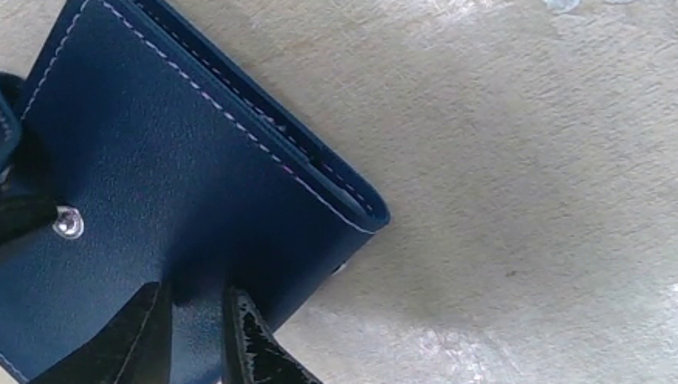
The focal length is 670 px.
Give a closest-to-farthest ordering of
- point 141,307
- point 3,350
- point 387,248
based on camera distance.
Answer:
point 141,307, point 387,248, point 3,350

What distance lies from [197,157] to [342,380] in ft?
0.209

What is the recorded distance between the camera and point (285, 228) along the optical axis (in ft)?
0.442

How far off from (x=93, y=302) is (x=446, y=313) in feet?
0.266

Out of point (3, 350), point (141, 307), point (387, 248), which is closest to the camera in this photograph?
point (141, 307)

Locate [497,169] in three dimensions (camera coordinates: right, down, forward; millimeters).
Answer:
(29, -4, 132)

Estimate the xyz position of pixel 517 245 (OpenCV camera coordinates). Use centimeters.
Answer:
(3.4, 1.0, 13.5)

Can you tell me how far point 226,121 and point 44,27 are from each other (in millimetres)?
58

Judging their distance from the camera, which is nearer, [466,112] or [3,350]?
[466,112]

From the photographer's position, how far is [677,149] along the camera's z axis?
0.400 ft

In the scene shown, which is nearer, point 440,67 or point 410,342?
point 440,67

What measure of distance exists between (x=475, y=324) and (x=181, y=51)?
8.2 centimetres

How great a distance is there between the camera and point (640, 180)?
12.5 cm

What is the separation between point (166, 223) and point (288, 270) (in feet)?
0.093

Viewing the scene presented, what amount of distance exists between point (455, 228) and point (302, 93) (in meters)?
0.041

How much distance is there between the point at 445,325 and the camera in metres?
0.146

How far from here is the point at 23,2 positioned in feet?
0.487

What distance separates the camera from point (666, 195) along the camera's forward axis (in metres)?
0.125

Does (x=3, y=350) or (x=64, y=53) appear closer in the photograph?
(x=64, y=53)

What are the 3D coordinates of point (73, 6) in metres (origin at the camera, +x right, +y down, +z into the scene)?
(-0.053, -0.037, 0.126)

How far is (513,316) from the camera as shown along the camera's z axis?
0.140 metres

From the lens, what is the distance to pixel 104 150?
13.7cm

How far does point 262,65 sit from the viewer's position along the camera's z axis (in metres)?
0.137
